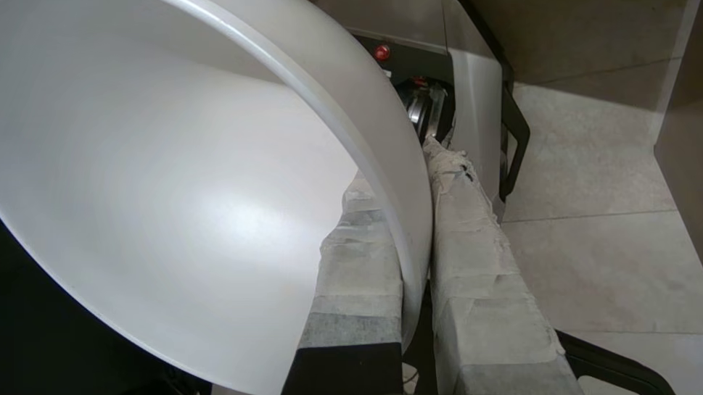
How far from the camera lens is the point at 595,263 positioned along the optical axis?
107.0 cm

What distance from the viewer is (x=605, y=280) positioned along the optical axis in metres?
1.07

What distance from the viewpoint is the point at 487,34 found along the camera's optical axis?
2.550 feet

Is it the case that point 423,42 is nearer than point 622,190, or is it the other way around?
point 423,42

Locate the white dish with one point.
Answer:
[146, 164]

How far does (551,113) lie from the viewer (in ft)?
3.20

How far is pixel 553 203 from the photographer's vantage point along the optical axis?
105.6 cm

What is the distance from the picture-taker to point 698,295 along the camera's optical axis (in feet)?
3.31

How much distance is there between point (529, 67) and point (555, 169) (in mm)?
240

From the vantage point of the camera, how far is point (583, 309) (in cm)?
112.2

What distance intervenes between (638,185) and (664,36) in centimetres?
31.0

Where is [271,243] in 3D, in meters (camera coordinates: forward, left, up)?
(0.196, 0.033, -0.019)

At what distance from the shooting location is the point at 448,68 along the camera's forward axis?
803 millimetres

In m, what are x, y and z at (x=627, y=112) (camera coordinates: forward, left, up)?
(0.917, -0.564, 0.174)

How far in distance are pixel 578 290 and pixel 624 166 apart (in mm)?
329

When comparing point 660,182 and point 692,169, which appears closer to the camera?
point 692,169

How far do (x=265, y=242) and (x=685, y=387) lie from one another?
1.30 meters
